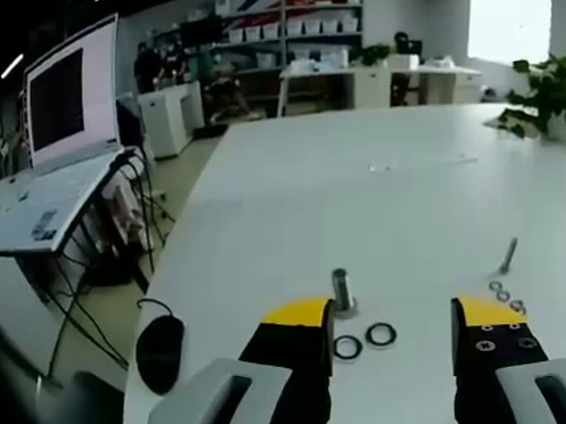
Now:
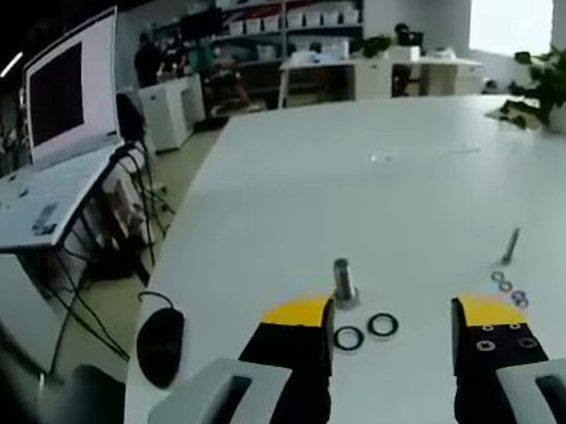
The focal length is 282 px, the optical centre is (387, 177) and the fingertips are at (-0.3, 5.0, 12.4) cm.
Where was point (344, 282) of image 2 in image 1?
[343, 292]
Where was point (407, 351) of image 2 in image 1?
[405, 359]
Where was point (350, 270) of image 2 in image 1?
[348, 280]
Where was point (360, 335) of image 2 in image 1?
[358, 344]
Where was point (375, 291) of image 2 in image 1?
[373, 301]
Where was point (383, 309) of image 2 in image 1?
[381, 318]
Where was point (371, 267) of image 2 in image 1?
[370, 276]
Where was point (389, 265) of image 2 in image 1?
[388, 274]
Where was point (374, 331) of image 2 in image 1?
[372, 341]
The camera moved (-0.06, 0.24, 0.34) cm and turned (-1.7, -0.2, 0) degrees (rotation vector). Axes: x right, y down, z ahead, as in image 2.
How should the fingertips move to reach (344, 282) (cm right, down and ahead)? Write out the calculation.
Match in image 1: (343, 292)
Lens distortion: small
Without the rotation = (343, 292) rotated by (1.7, 0.2, 0) degrees = (345, 282)
Disparity in x = 345 − 344 = 1 px, too small to triangulate
Depth by eye ≈ 29.6 cm
Right of the camera ≈ -4.8 cm
Down from the camera ≈ 11.7 cm
Offset = (right, down, depth) − fingertips = (-4.8, 11.7, 29.6) − (-0.3, 5.0, 12.4) = (-4.5, 6.7, 17.2) cm
Between the fingers? no
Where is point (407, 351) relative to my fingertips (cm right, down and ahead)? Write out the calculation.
Match in image 1: (405, 359)
Lens distortion: too large to triangulate
Depth by eye ≈ 25.9 cm
Right of the camera ≈ 2.1 cm
Down from the camera ≈ 18.6 cm
Offset = (right, down, depth) − fingertips = (2.1, 18.6, 25.9) − (-0.3, 5.0, 12.4) = (2.4, 13.6, 13.5) cm
Between the fingers? no
